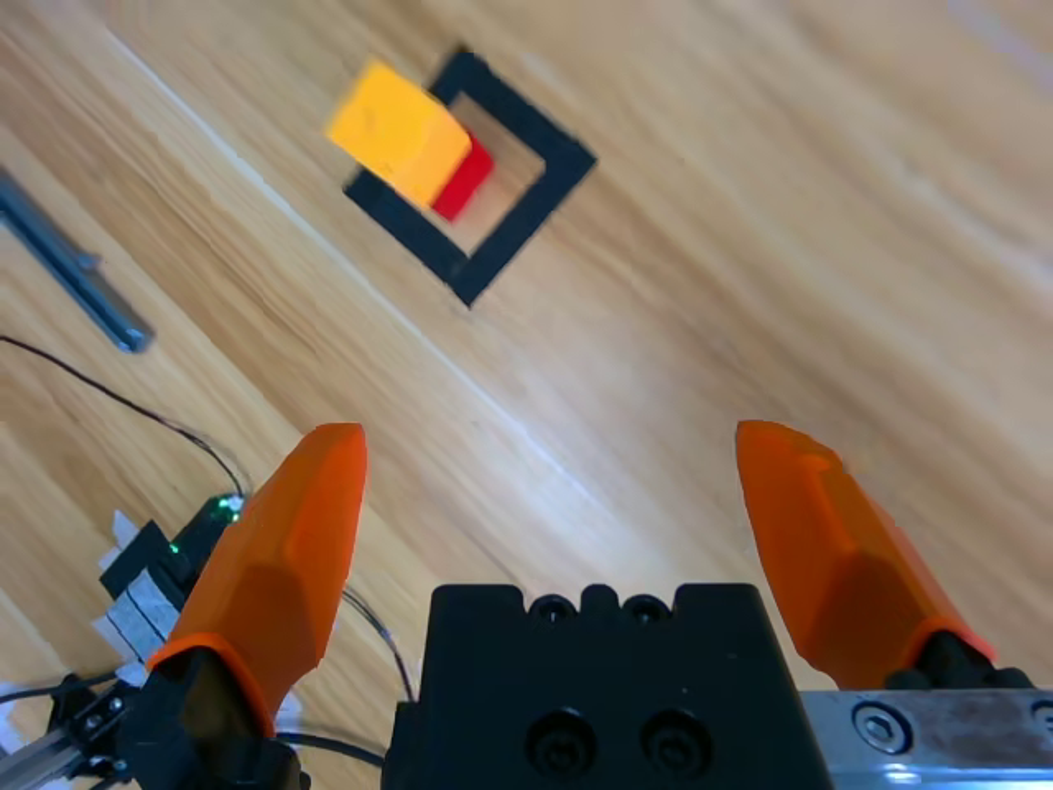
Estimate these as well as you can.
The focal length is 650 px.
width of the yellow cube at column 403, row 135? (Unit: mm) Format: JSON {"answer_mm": 39}
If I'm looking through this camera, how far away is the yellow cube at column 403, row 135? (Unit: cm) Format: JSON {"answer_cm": 27}
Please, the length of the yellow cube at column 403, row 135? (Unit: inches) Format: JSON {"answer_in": 2}
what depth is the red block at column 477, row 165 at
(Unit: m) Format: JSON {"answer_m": 0.32}
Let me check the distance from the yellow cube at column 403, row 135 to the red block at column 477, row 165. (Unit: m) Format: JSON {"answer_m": 0.06}
